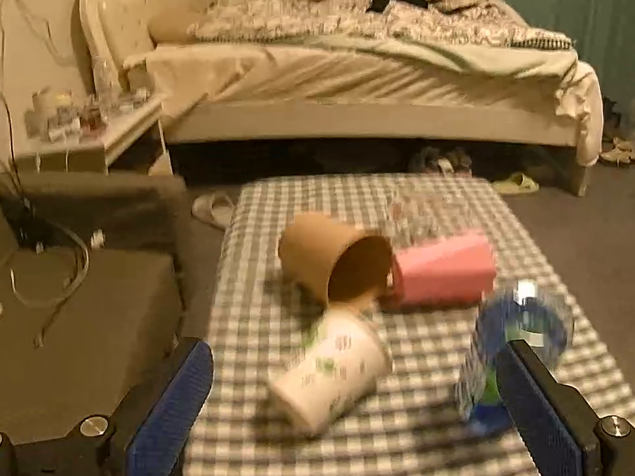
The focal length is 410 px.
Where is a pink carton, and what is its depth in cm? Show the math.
Position in the image: (451, 269)
Edges: (392, 270), (495, 266)
Apparent size = √((495 − 392)² + (270 − 266)²) = 103 px
True size ≈ 10.2 cm
Distance from the camera = focal length × true size / apparent size = 410 × 10.2 / 103 = 40.6 cm
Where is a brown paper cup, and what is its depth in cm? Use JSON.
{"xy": [308, 254], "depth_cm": 37.1}
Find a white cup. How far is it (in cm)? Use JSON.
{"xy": [344, 358], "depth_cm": 27.9}
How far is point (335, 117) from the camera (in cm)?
144.6
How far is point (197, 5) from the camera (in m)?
2.005
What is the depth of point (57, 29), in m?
1.006
